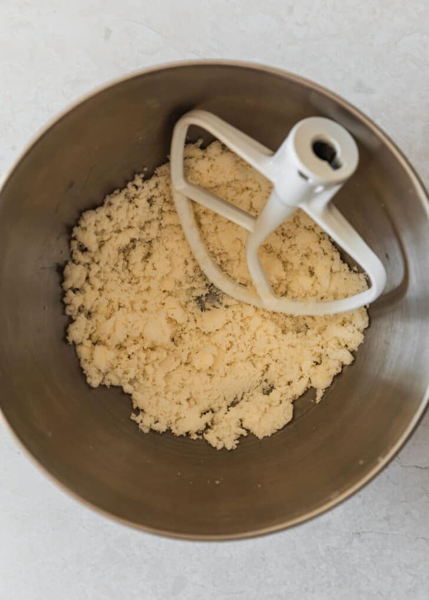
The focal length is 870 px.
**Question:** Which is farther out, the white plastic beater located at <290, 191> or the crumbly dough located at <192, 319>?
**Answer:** The crumbly dough.

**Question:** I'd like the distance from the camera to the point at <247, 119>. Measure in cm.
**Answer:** 43.4cm, roughly.

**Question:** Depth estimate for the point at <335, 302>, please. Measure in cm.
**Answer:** 45.0cm or so.

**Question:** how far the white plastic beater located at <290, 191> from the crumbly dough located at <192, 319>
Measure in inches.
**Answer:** Estimated: 4.2in.

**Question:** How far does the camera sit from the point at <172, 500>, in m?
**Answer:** The camera is 0.427m from the point at <172, 500>.

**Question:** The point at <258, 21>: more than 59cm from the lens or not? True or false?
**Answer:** False

